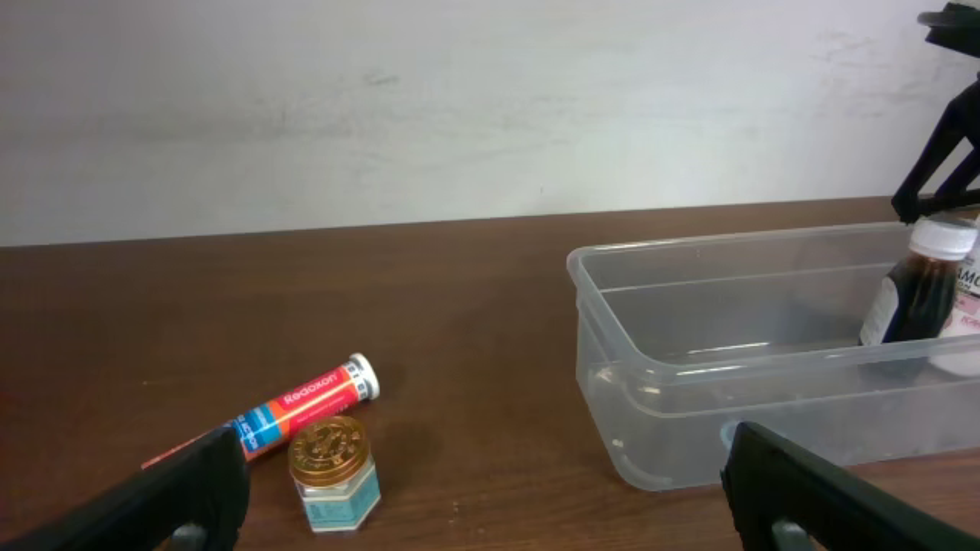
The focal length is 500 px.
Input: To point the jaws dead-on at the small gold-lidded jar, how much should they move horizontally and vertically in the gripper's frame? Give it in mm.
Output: 78 mm to the left and 117 mm down to line up with the small gold-lidded jar.
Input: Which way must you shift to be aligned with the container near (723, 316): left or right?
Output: Right.
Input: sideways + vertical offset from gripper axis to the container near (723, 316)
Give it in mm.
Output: To center the container near (723, 316) on the tool axis, the gripper moves 173 mm to the right and 117 mm down.
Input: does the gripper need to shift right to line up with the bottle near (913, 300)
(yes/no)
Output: Yes
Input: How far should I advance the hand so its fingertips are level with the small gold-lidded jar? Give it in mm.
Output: Something like 106 mm.
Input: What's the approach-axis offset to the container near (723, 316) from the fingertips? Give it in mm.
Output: Around 250 mm to go.
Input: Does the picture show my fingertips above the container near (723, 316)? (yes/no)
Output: No.
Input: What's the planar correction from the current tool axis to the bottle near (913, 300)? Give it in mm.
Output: To line the gripper up with the bottle near (913, 300) in its own frame, it should move 281 mm to the right and 86 mm down.
